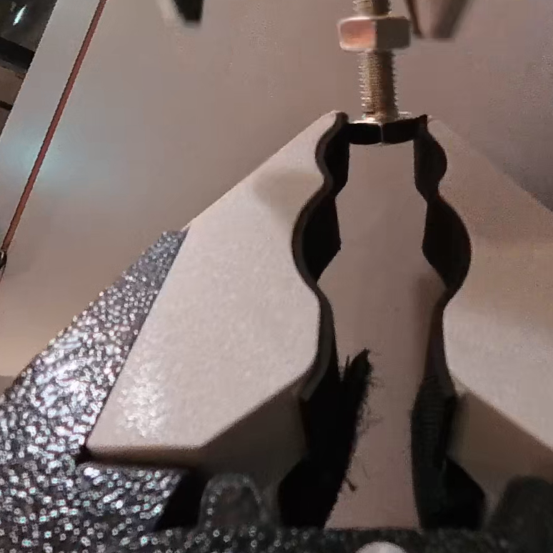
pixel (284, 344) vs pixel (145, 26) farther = pixel (145, 26)
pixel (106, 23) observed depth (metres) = 0.45
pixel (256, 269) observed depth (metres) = 0.09
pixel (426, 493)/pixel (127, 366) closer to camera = pixel (127, 366)
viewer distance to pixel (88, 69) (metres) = 0.45
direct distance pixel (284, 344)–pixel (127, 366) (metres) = 0.02
